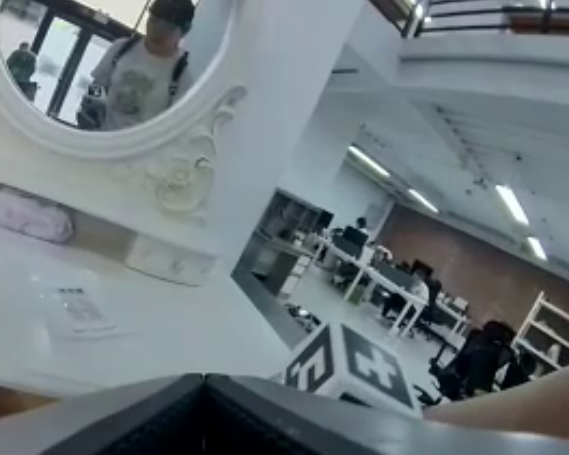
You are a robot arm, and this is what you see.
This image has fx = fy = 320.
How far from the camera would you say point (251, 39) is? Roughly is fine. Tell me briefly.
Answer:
63 cm from the camera.
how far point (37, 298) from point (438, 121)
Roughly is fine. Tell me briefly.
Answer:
Close to 394 cm.
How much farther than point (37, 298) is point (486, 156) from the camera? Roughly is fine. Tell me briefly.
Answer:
351 cm more distance.
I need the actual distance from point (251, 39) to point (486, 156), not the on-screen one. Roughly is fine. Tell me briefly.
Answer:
Close to 411 cm.
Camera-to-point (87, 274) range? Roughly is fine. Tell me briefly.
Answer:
It's roughly 44 cm from the lens.
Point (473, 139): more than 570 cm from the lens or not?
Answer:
no
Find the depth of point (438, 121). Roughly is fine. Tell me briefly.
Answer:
349 cm or so.
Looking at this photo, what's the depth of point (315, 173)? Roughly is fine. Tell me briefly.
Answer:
It's about 416 cm away.
